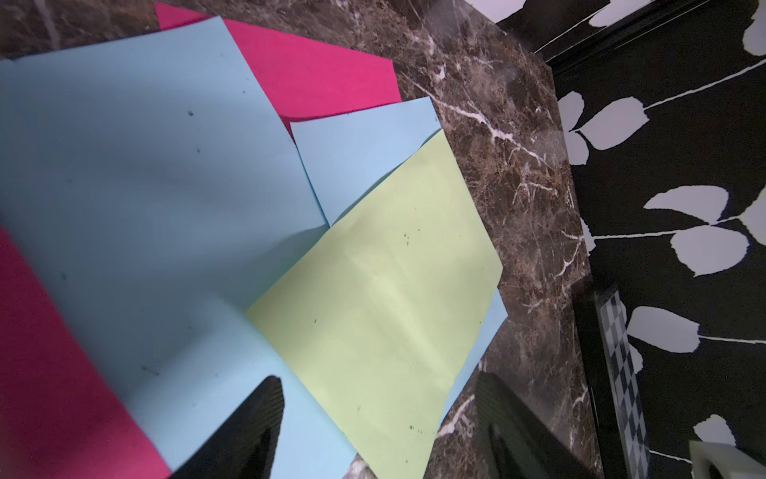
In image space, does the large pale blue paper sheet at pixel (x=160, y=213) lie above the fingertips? yes
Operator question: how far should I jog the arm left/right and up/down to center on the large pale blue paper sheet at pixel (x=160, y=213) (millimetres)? 88 millimeters left, then 45 millimeters up
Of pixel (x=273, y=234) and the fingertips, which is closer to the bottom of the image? the fingertips
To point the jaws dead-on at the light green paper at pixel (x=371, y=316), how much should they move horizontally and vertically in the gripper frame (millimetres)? 3 millimeters left, then 31 millimeters down
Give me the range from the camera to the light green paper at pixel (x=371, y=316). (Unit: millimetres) approximately 167 millimeters
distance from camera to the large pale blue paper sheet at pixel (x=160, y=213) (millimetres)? approximately 110 millimeters
